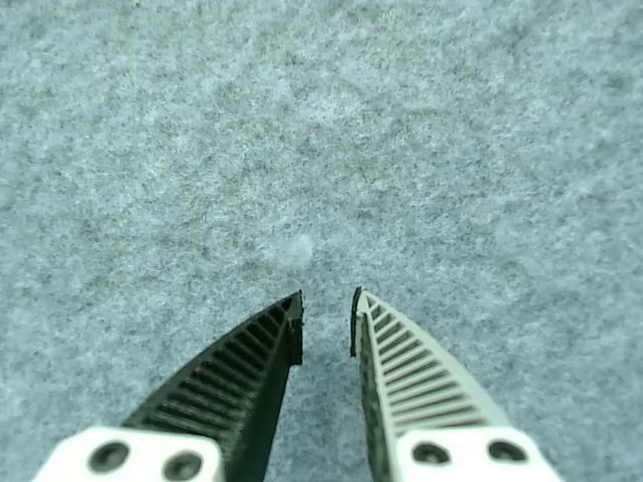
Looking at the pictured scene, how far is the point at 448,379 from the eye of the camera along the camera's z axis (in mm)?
90

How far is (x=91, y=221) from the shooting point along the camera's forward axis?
150mm

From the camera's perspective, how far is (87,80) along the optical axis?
0.506 ft

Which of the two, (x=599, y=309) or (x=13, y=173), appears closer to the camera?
(x=599, y=309)

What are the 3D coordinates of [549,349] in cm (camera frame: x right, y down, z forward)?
(6.4, 3.1, 12.9)

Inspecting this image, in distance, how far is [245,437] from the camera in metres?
0.080

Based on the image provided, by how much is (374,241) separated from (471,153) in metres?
0.039

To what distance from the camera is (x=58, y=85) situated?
0.510ft

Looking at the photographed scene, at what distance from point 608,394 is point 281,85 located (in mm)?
132

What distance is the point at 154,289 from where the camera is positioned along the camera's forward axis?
145 millimetres

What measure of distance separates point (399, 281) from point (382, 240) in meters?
0.013

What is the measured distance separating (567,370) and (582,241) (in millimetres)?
37

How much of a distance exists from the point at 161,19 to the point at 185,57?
1.7 cm

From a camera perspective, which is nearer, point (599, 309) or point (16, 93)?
point (599, 309)

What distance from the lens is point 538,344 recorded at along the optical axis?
13.0 centimetres

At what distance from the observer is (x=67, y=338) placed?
14.7 cm

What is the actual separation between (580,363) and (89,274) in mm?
151

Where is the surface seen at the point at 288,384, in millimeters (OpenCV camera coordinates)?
(-10, 43, 136)

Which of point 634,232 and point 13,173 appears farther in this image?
point 13,173

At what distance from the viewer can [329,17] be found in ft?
0.479

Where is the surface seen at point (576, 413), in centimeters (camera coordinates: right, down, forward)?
(7.1, 4.8, 12.7)
